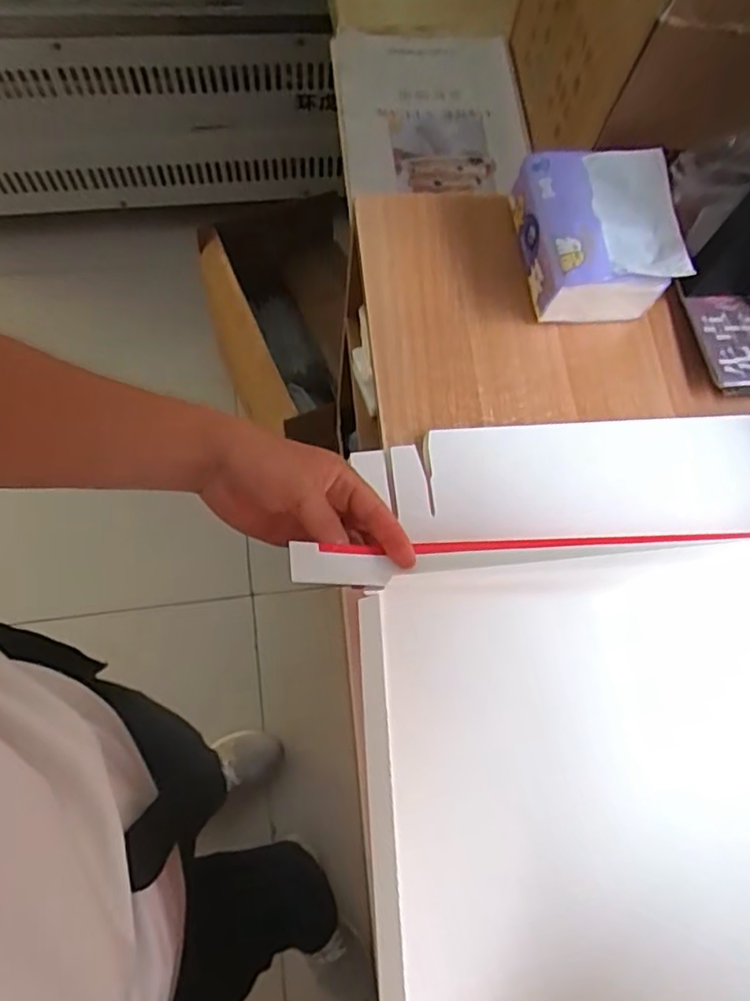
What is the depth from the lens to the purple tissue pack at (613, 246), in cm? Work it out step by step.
Opposite edges: (517, 235), (682, 235)
Real size across the line of sight ≈ 14.4 cm
Size in pixels = 682 - 517 = 165 px
Focal length ≈ 630 px
Depth = focal length · real size / size in pixels = 630 · 14.4 / 165 = 55.0 cm
